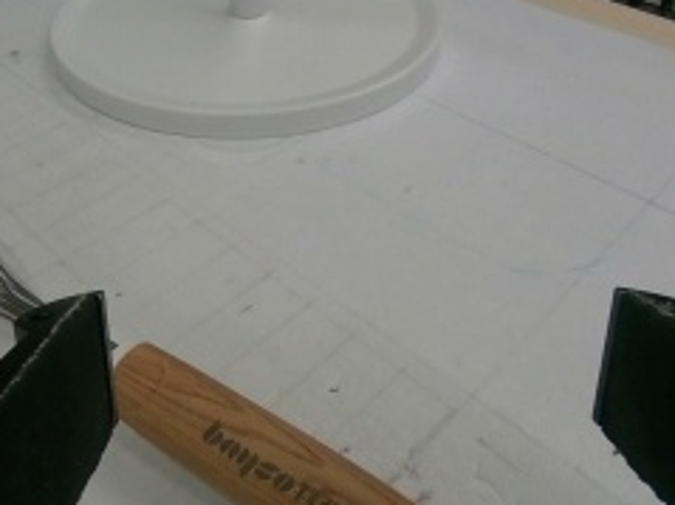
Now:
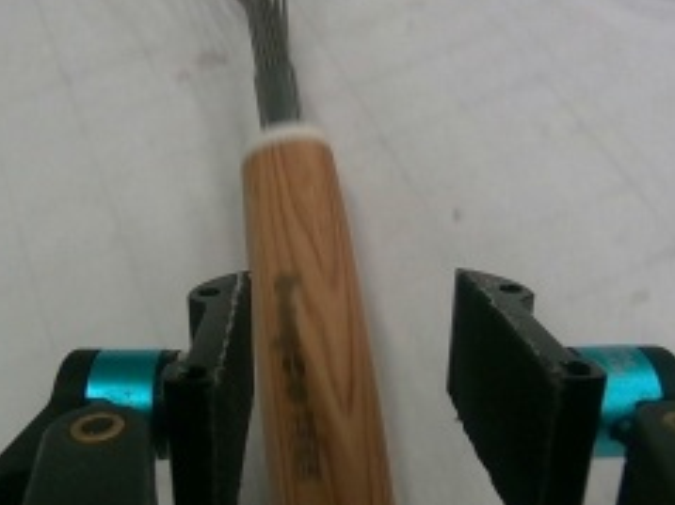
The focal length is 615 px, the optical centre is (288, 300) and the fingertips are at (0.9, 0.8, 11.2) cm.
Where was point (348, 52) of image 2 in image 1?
[31, 214]
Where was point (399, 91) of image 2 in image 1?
[70, 229]
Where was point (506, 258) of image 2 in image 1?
[156, 309]
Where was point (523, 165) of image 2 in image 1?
[161, 253]
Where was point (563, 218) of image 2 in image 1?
[190, 277]
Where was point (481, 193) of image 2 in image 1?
[134, 275]
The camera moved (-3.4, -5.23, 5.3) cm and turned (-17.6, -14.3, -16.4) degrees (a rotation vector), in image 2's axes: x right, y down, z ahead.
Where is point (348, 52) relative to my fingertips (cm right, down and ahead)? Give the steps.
Match in image 1: (31, 214)
Lens distortion: small
Corrected for the turn = (31, 214) rotated by (17.6, 14.3, 16.4) degrees = (242, -32)
Disparity in x = 242 - 348 = -106 px
Pixels from centre = 242 - 288 = -46 px
Depth = (focal length · move right - pixels from centre · move ahead) / disparity = (615 · (-3.4) - (-46) · 5.3) / (-106) = (-2091 - (-243.8)) / (-106) = -1847.2 / (-106) = 17.4 cm
Right of the camera = (x - centre x) · depth / focal length = (348 - 288) · 17.4 / 615 = 1.7 cm
Down from the camera = (y - centre y) · depth / focal length = (52 - 300) · 17.4 / 615 = -7.0 cm
Offset = (right, down, depth) - fingertips = (1.7, -7.0, 17.4) - (0.9, 0.8, 11.2) = (0.8, -7.8, 6.2) cm
Between the fingers? no
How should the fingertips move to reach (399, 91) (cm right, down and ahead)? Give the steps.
Match in image 1: (70, 229)
Lens distortion: small
Corrected for the turn = (70, 229) rotated by (17.6, 14.3, 16.4) degrees = (276, -7)
Disparity in x = 276 - 399 = -123 px
Pixels from centre = 276 - 288 = -12 px
Depth = (focal length · move right - pixels from centre · move ahead) / disparity = (615 · (-3.4) - (-12) · 5.3) / (-123) = (-2091 - (-63.6)) / (-123) = -2027.4 / (-123) = 16.5 cm
Right of the camera = (x - centre x) · depth / focal length = (399 - 288) · 16.5 / 615 = 3.0 cm
Down from the camera = (y - centre y) · depth / focal length = (91 - 300) · 16.5 / 615 = -5.6 cm
Offset = (right, down, depth) - fingertips = (3.0, -5.6, 16.5) - (0.9, 0.8, 11.2) = (2.1, -6.4, 5.3) cm
Between the fingers? no
